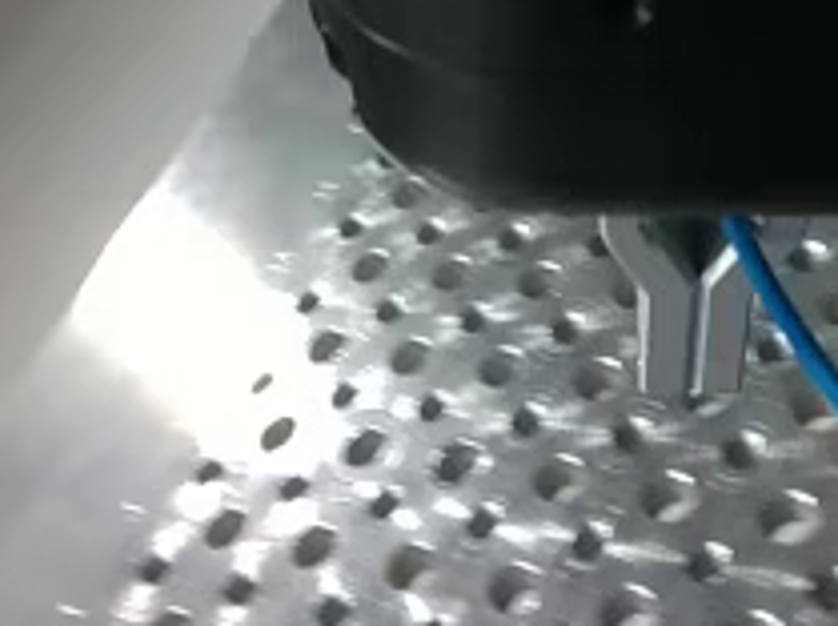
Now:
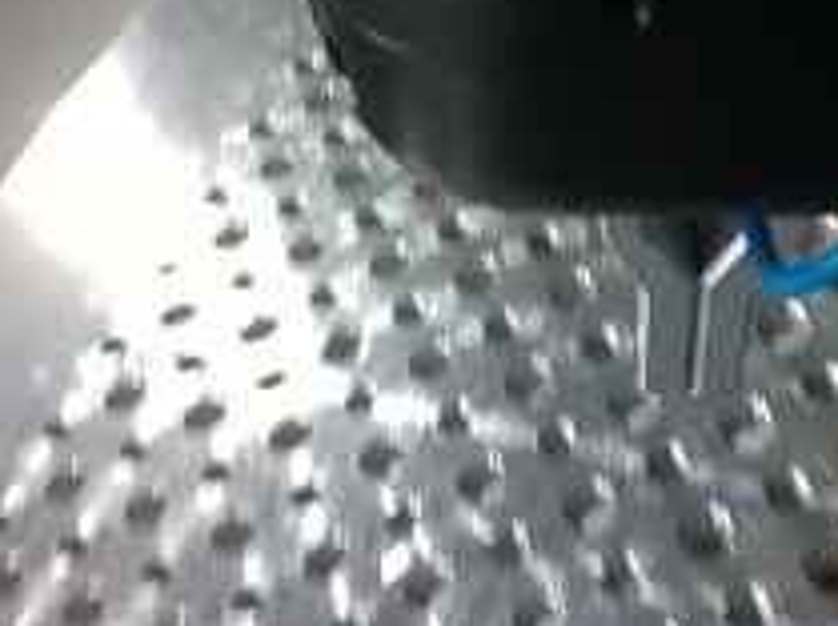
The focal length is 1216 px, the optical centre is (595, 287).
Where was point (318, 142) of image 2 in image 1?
[409, 239]
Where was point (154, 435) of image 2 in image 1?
[262, 567]
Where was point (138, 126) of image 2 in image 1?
[215, 231]
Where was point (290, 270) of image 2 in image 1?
[393, 379]
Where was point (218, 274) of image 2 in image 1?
[315, 386]
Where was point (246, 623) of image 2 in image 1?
out of view
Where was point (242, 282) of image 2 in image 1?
[342, 394]
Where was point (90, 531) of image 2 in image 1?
out of view
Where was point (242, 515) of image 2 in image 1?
out of view
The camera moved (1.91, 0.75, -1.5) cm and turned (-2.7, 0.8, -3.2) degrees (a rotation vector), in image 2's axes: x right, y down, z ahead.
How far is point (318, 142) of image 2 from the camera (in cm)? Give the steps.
Match in image 1: (409, 239)
Lens distortion: small
Without the rotation = (409, 239) rotated by (2.7, -0.8, 3.2) degrees = (396, 170)
Shift in x = 396 − 318 = 78 px
Pixels from centre = 396 − 595 = -199 px
Depth = (focal length × move right − pixels from centre × move ahead) / shift = (1216 × 1.91 − (-199) × (-1.5)) / 78 = (2322.56 − 298.5) / 78 = 2024.06 / 78 = 25.9 cm
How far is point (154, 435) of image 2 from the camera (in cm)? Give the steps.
Match in image 1: (262, 567)
Lens distortion: small
Without the rotation = (262, 567) rotated by (2.7, -0.8, 3.2) degrees = (233, 489)
Shift in x = 233 − 154 = 79 px
Pixels from centre = 233 − 595 = -362 px
Depth = (focal length × move right − pixels from centre × move ahead) / shift = (1216 × 1.91 − (-362) × (-1.5)) / 79 = (2322.56 − 543) / 79 = 1779.56 / 79 = 22.5 cm
